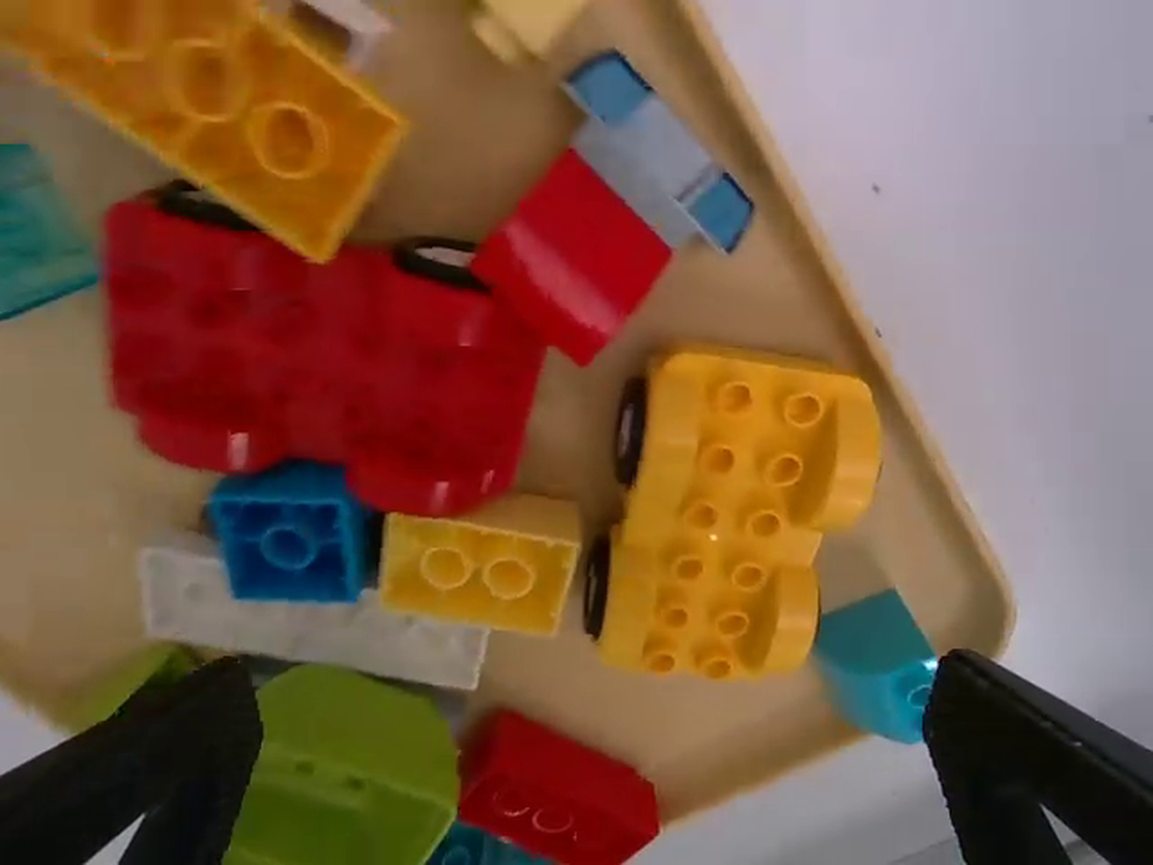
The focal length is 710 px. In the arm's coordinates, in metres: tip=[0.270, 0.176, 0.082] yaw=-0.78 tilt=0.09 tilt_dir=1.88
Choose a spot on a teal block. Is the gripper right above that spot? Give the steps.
Teal block: at (874, 665)
Spot straight below the gripper: (623, 424)
Gap right in the picture ≈ 0.075 m
Gap up in the picture ≈ -0.074 m
Picture right, in the arm's axes = (cos(yaw), sin(yaw)) = (cos(-0.78), sin(-0.78)) = (0.711, -0.703)
Picture up, in the arm's axes = (-sin(yaw), cos(yaw)) = (0.703, 0.711)
Move = gap right · picture right + gap up · picture up = 0.075 · (0.711, -0.703) + (-0.074) · (0.703, 0.711) = (0.001, -0.105) m
Goal = tip + move = (0.270, 0.176) + (0.001, -0.105) = (0.271, 0.071) m
Length of the move = √(0.001² + (-0.105)²) = 0.105 m
Lined up (within 0.02 m)? 0.105 ≥ 0.02, so no
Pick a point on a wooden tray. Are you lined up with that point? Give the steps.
Wooden tray: at (775, 271)
Spot straight below the gripper: (623, 424)
Gap right in the picture ≈ 0.038 m
Gap up in the picture ≈ 0.037 m
Picture right, in the arm's axes = (cos(yaw), sin(yaw)) = (cos(-0.78), sin(-0.78)) = (0.711, -0.703)
Picture up, in the arm's axes = (-sin(yaw), cos(yaw)) = (0.703, 0.711)
Move = gap right · picture right + gap up · picture up = 0.038 · (0.711, -0.703) + 0.037 · (0.703, 0.711) = (0.053, 0.000) m
Goal = tip + move = (0.270, 0.176) + (0.053, 0.000) = (0.323, 0.176) m
Length of the move = √(0.053² + 0.000²) = 0.053 m
Lined up (within 0.02 m)? 0.053 ≥ 0.02, so no
